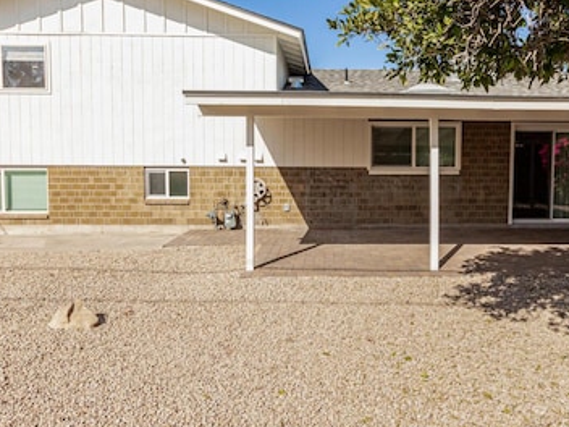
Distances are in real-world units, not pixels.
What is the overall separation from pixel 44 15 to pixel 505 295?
411 inches

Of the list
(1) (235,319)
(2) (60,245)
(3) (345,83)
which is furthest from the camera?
(3) (345,83)

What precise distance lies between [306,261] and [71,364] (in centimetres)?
372

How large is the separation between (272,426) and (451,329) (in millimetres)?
2278

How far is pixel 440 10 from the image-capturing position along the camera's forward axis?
3079 millimetres

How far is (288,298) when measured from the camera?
18.1ft

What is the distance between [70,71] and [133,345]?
7362mm

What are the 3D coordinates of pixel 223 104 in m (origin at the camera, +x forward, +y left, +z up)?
(5.66, 0.78, 1.50)

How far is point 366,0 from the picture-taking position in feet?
11.4

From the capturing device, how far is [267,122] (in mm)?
9436

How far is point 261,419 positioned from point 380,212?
7159 millimetres

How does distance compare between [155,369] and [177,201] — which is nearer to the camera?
[155,369]

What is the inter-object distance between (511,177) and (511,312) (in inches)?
225

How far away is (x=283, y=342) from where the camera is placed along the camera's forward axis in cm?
433

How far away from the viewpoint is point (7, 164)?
988cm

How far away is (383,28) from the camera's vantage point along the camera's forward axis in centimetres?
355

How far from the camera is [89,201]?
9897 mm

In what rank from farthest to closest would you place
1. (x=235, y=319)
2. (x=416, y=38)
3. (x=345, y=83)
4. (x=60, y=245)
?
(x=345, y=83) → (x=60, y=245) → (x=235, y=319) → (x=416, y=38)

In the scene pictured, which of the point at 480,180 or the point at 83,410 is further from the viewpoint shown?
the point at 480,180

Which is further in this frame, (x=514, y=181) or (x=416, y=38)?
(x=514, y=181)

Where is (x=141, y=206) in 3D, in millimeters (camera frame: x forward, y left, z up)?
(9851, 3097, 244)

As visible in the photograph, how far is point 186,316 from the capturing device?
201 inches

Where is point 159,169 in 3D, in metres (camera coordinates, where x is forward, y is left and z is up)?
(9.72, 2.71, 1.06)
